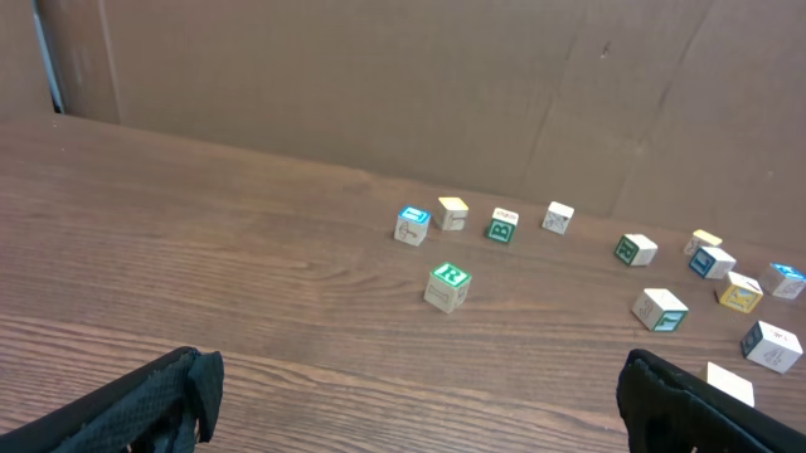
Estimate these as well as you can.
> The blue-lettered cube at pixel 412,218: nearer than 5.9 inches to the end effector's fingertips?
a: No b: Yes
a
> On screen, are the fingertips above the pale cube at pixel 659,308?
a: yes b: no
b
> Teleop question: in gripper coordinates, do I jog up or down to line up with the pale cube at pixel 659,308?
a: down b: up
a
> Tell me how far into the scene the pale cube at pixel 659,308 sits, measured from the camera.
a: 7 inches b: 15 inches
b
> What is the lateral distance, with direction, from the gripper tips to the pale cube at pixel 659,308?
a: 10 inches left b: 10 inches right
b
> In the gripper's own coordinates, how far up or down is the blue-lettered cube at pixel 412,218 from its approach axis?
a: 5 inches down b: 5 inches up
a
